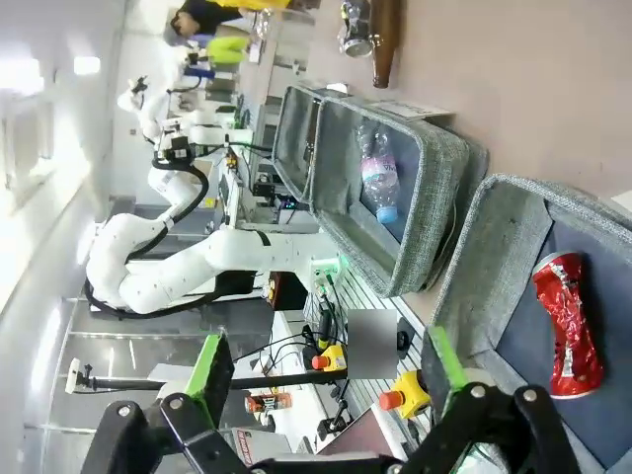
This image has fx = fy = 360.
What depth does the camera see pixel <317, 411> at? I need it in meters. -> 0.946 meters
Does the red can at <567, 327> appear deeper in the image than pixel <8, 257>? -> No
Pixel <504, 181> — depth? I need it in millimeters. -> 268 millimeters
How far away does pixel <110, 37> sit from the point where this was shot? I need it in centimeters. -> 369.9 centimeters
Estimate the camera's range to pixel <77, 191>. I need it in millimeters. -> 3617 millimeters
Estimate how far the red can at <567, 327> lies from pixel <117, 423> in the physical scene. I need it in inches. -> 12.2 inches
